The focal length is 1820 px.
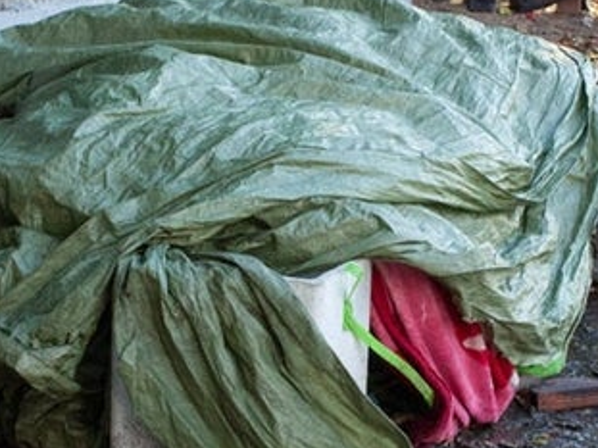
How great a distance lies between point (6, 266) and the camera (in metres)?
5.50

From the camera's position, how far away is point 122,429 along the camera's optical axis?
541 cm

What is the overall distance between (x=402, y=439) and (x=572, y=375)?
1.75m

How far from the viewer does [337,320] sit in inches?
215

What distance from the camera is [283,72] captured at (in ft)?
20.6

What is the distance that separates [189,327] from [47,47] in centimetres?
196

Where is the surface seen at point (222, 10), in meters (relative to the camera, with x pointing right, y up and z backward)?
(-0.29, 0.80, -6.84)

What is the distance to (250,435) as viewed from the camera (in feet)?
17.0

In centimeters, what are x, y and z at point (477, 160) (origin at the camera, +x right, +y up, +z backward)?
(58, 21, -600)

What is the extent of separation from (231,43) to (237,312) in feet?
5.41

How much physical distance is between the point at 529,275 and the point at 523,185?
0.32 meters

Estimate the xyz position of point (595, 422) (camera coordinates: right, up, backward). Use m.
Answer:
(1.03, -0.69, -6.38)

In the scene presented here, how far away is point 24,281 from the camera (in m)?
5.45

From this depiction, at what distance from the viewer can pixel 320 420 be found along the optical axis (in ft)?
17.0

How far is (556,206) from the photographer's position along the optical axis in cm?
665

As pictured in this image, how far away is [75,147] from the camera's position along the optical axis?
18.6 ft

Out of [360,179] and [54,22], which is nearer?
[360,179]

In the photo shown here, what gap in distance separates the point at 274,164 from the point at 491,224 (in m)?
0.89

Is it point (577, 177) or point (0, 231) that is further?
point (577, 177)

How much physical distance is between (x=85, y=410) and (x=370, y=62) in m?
1.66
